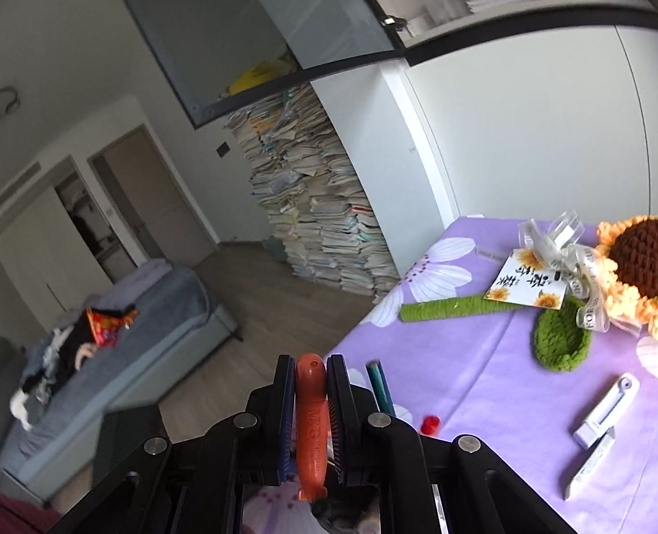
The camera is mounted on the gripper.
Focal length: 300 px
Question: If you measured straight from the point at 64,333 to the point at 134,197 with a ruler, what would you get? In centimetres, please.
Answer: Roughly 247.4 cm.

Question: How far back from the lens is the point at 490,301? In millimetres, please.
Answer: Roughly 280 mm.

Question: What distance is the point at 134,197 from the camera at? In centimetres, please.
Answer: Roughly 308.0 cm.

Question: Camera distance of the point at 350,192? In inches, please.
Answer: Roughly 40.5 in.

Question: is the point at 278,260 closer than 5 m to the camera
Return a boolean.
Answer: True

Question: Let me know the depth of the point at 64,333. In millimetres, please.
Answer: Roughly 1168 mm.

